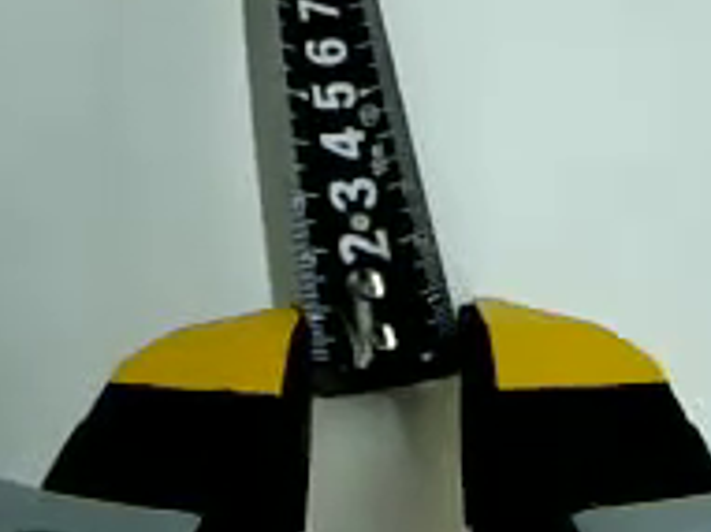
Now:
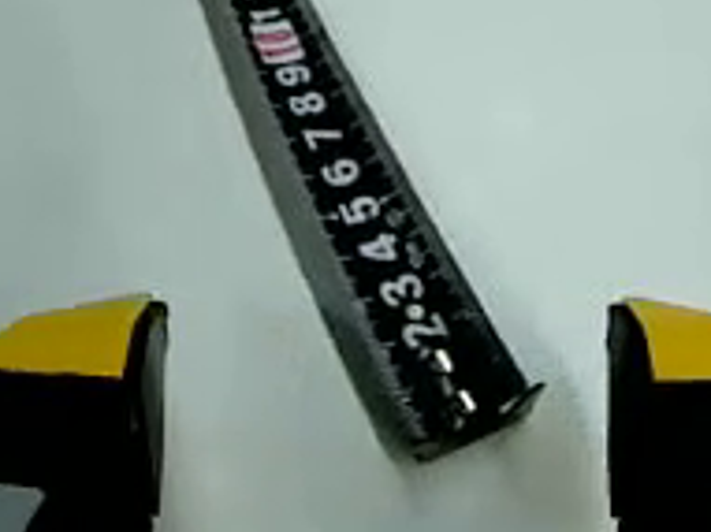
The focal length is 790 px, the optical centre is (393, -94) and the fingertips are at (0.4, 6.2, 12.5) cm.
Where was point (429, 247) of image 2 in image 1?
[396, 154]
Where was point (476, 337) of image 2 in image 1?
[417, 267]
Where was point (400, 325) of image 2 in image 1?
[339, 233]
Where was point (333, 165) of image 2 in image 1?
[319, 42]
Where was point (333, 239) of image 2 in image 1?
[294, 120]
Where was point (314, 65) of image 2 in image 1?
out of view
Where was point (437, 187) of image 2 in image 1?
[422, 94]
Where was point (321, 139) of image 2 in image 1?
[316, 12]
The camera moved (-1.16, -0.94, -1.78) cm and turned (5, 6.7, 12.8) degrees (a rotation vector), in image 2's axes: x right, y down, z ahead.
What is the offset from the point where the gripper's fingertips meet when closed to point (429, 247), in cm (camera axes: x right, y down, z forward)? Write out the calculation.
Match in image 1: (396, 154)
Lens distortion: noticeable, but triangulation still works here
With the camera's turn undone = (396, 154) rotated by (-5, -6.7, -12.8) degrees = (367, 236)
Disparity in x = 367 - 429 = -62 px
Pixels from centre = 367 - 393 = -26 px
Depth = (focal length · move right - pixels from centre · move ahead) / disparity = (790 · (-1.16) - (-26) · (-1.78)) / (-62) = (-916.4 - 46.28) / (-62) = -962.68 / (-62) = 15.5 cm
Right of the camera ≈ 0.8 cm
Down from the camera ≈ 7.2 cm
Offset = (right, down, depth) - fingertips = (0.8, 7.2, 15.5) - (0.4, 6.2, 12.5) = (0.4, 1.0, 3.0) cm
Between the fingers? no
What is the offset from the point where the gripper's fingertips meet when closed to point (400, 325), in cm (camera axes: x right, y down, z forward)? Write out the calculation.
Match in image 1: (339, 233)
Lens distortion: noticeable, but triangulation still works here
With the camera's turn undone = (339, 233) rotated by (-5, -6.7, -12.8) degrees = (328, 335)
Disparity in x = 328 - 400 = -72 px
Pixels from centre = 328 - 393 = -65 px
Depth = (focal length · move right - pixels from centre · move ahead) / disparity = (790 · (-1.16) - (-65) · (-1.78)) / (-72) = (-916.4 - 115.7) / (-72) = -1032.1 / (-72) = 14.3 cm
Right of the camera ≈ 0.1 cm
Down from the camera ≈ 8.4 cm
Offset = (right, down, depth) - fingertips = (0.1, 8.4, 14.3) - (0.4, 6.2, 12.5) = (-0.3, 2.2, 1.8) cm
Between the fingers? no
